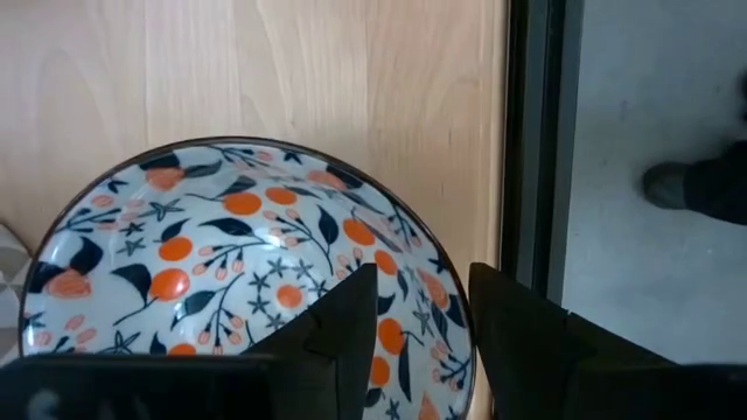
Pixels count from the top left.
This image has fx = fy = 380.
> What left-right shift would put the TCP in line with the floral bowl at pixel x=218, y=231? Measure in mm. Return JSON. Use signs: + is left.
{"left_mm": 72}
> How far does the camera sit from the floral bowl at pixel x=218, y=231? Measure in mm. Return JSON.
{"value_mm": 148}
